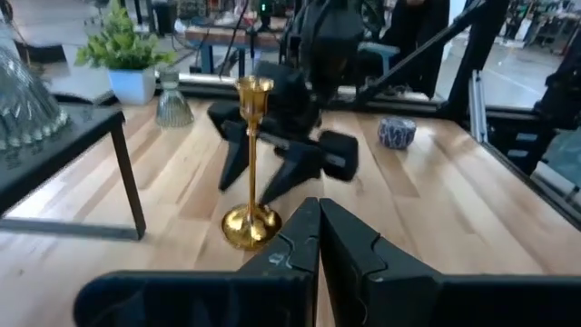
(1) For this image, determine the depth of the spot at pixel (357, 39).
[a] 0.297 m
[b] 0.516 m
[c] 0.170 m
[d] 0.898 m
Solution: [a]
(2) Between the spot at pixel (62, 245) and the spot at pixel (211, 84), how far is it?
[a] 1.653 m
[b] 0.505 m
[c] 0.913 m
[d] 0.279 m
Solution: [b]
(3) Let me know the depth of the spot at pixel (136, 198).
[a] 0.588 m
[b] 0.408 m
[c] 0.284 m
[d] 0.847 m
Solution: [c]
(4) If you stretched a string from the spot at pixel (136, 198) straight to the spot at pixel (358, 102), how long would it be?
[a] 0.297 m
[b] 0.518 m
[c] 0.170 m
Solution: [b]
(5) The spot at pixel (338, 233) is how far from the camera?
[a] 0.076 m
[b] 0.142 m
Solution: [a]
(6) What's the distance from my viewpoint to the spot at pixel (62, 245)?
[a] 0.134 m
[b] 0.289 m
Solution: [b]
